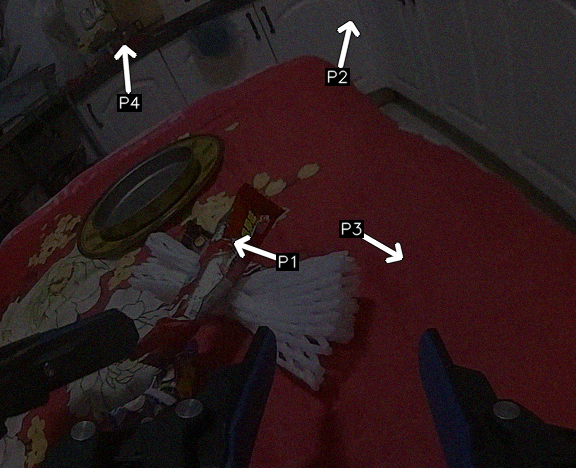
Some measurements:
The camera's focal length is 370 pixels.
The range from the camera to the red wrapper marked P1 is 19.3 centimetres.
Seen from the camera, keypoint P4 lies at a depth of 132.0 centimetres.
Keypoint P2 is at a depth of 135.0 centimetres.
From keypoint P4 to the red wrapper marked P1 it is 153.9 centimetres.
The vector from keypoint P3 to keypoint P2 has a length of 147.3 centimetres.
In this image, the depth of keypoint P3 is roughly 19.0 centimetres.
